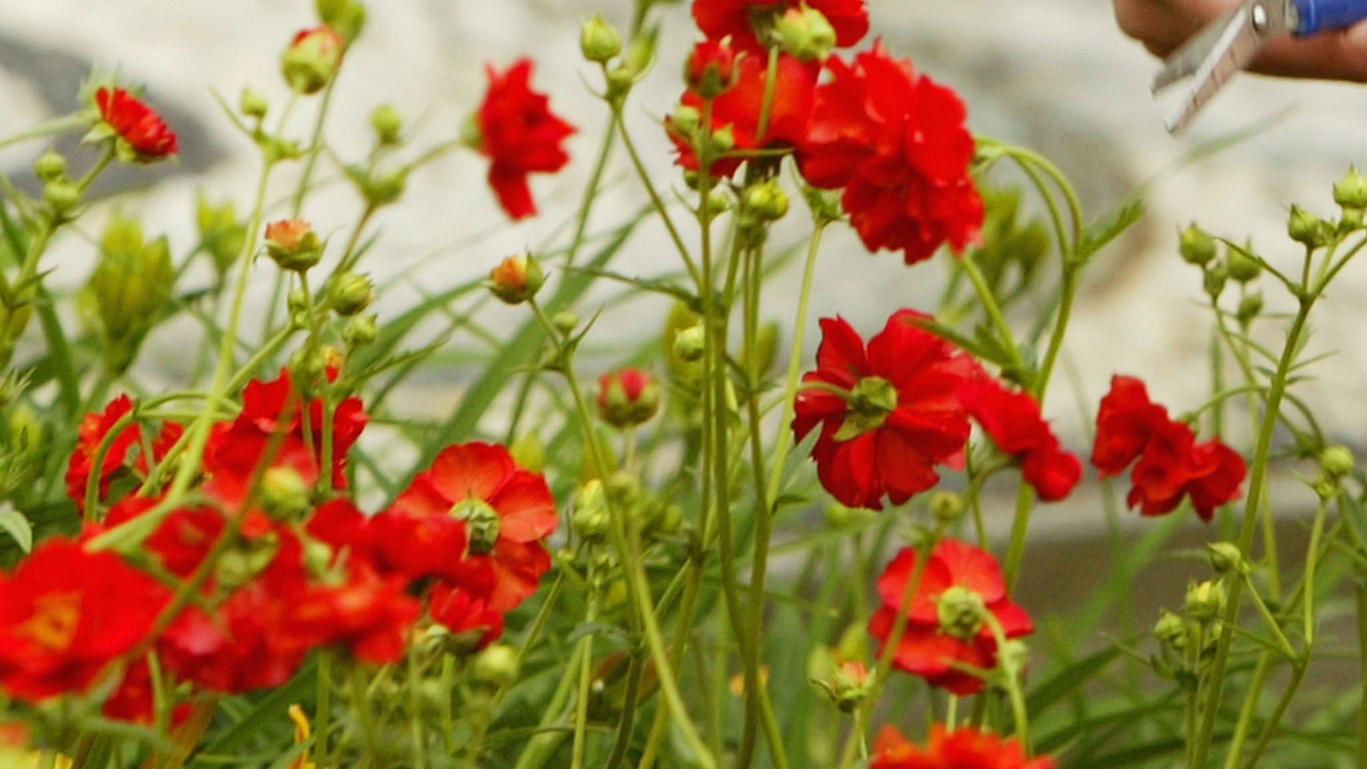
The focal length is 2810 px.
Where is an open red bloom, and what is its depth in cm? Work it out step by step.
Position in the image: (895, 155)
Edge pixels: (839, 61), (955, 251)
Size in pixels = sqrt((955 - 839)^2 + (251 - 61)^2) = 223 px
Physical size: about 5.5 cm
Distance = focal length * physical size / size in pixels = 2810 * 5.5 / 223 = 69.3 cm
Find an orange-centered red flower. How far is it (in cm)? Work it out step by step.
Position in the image: (883, 409)
Edge pixels: (855, 507), (911, 311)
Size in pixels = sqrt((911 - 855)^2 + (507 - 311)^2) = 204 px
Physical size: about 5.4 cm
Distance = focal length * physical size / size in pixels = 2810 * 5.4 / 204 = 74.4 cm
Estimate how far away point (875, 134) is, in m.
0.693
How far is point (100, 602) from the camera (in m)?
0.594
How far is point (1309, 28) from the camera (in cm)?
87.6
